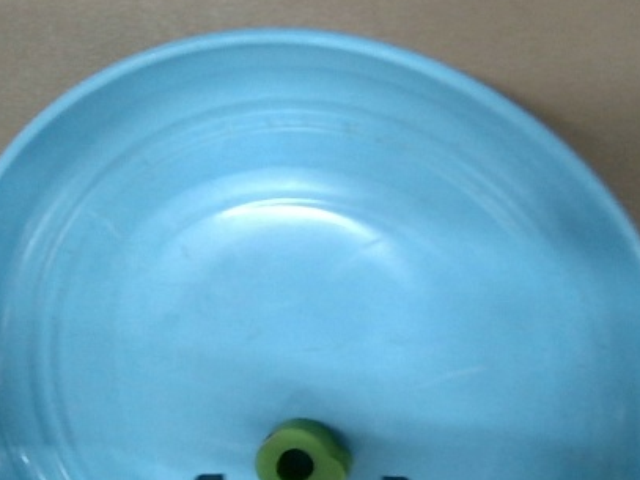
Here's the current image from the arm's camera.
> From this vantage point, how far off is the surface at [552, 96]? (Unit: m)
The camera is 0.150m from the surface at [552, 96].
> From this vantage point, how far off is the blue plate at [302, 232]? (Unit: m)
The camera is 0.163m from the blue plate at [302, 232].
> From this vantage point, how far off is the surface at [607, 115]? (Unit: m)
The camera is 0.148m from the surface at [607, 115].
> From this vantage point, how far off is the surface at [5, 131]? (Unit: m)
The camera is 0.183m from the surface at [5, 131].
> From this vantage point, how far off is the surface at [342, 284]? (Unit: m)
The camera is 0.164m from the surface at [342, 284].
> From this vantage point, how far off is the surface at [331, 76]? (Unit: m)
The camera is 0.143m from the surface at [331, 76].
